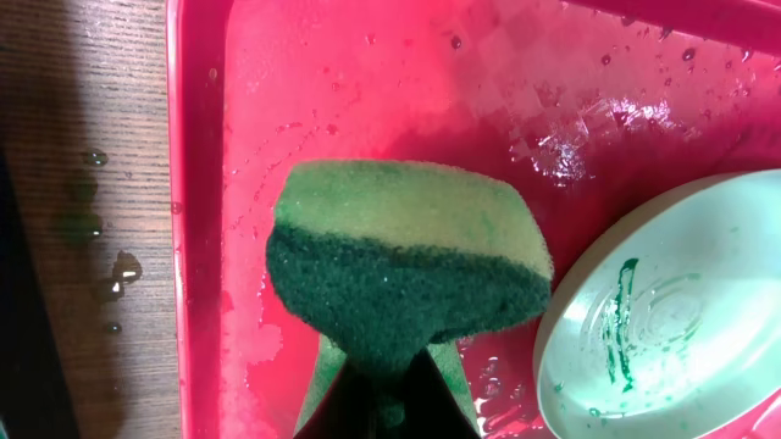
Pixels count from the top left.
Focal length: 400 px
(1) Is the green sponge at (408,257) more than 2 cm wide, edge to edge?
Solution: Yes
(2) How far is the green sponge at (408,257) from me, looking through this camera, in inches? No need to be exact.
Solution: 3
